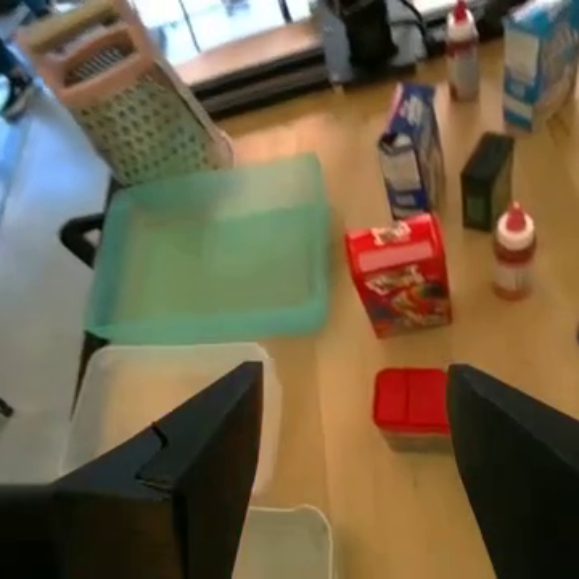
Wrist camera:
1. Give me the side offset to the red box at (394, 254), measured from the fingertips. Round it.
Right 6 centimeters
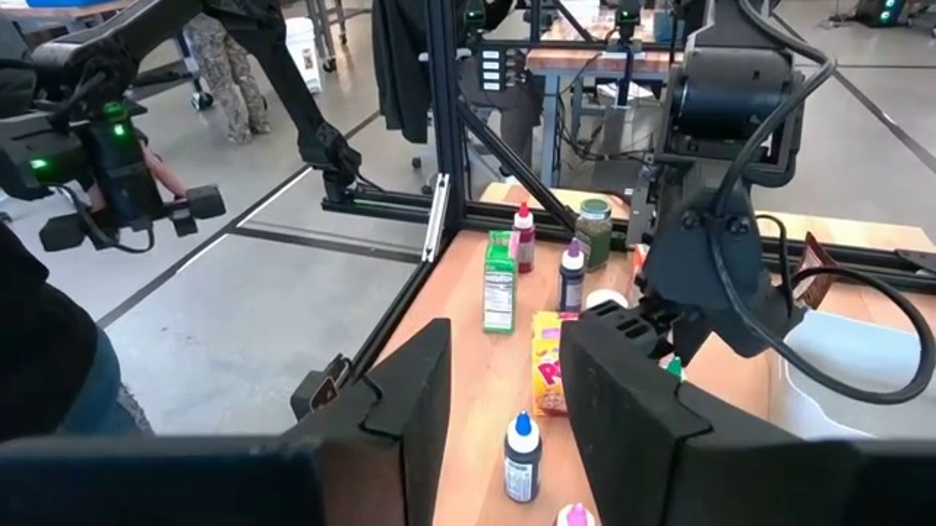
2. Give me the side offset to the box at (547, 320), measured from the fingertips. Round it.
Right 7 centimeters
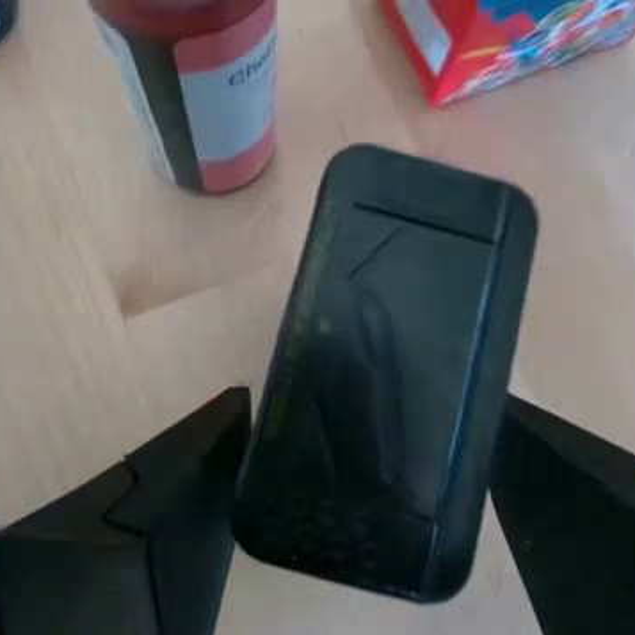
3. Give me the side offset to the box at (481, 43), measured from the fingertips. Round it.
Right 3 centimeters
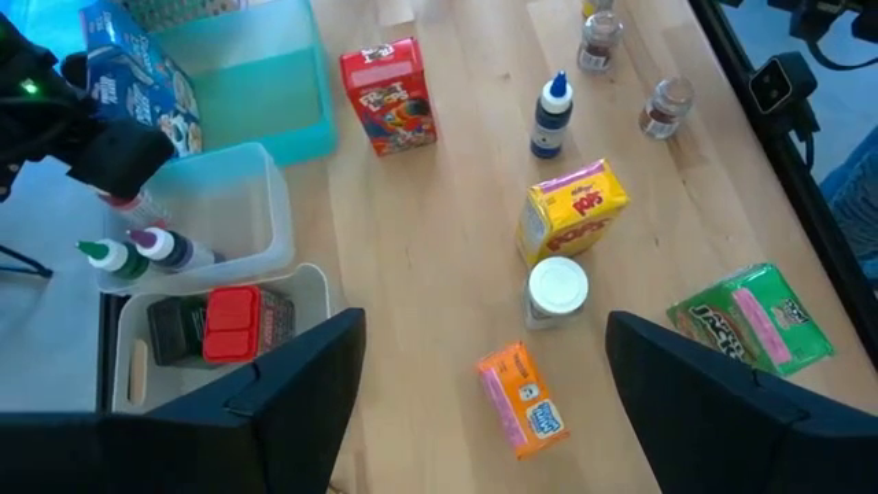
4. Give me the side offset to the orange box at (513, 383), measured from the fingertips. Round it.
Right 4 centimeters
